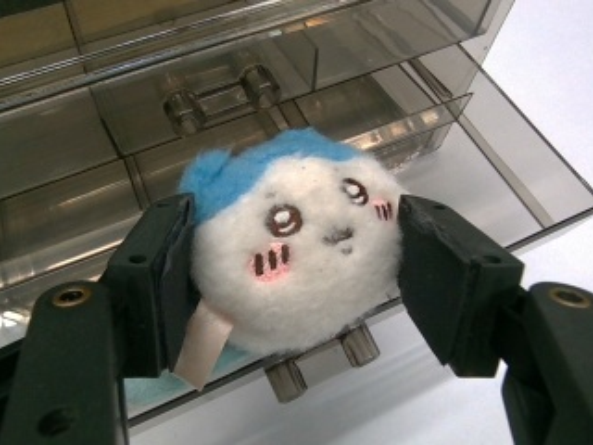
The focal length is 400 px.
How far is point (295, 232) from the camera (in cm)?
7.9
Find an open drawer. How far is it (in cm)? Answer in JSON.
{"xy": [517, 177], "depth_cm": 16.0}
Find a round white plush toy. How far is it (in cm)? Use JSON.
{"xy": [299, 251], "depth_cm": 7.8}
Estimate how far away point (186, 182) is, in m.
0.092
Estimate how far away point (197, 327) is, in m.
0.078
